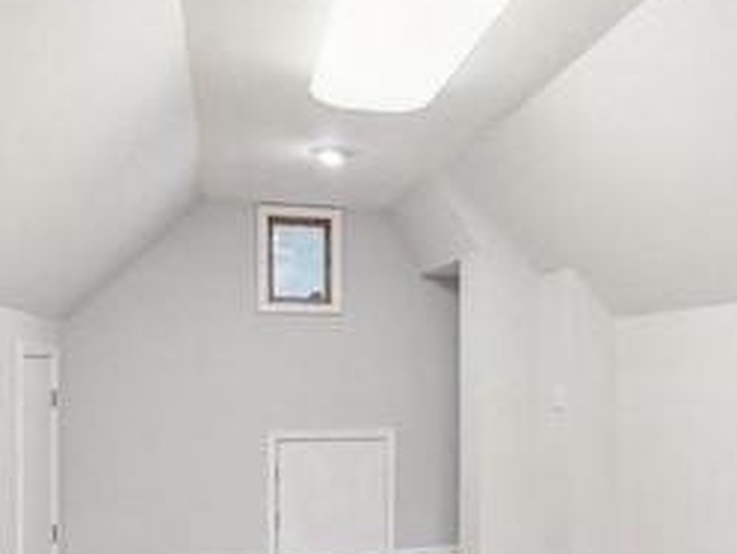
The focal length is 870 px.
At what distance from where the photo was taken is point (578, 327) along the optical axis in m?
4.14

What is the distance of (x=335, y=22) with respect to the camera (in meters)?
2.12

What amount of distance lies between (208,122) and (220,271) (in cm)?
194

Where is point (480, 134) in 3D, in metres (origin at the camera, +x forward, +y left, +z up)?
(3.62, -0.48, 0.58)

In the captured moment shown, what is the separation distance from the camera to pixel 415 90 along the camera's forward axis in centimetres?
238

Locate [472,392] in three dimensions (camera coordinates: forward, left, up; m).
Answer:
(4.56, -0.57, -0.63)

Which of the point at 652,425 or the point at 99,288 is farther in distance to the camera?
the point at 99,288

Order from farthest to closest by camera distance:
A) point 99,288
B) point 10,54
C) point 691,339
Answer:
point 99,288 → point 691,339 → point 10,54

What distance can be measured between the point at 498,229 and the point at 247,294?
5.83 ft

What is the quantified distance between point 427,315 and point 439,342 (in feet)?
0.64

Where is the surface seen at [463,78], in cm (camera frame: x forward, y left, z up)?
(292, -33, 65)

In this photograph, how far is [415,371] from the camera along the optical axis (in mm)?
5637

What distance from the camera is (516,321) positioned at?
14.8 feet

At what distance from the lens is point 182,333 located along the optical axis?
5.35 metres

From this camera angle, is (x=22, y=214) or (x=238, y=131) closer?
(x=22, y=214)

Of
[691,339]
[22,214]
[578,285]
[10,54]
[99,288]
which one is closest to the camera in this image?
[10,54]

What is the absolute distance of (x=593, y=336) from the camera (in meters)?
4.16

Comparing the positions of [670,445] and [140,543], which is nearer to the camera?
[670,445]

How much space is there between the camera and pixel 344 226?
561 cm

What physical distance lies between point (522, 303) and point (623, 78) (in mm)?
2044

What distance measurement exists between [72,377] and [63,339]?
0.75 feet

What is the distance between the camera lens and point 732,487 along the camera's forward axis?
3.18 m

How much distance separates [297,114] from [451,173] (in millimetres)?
1080
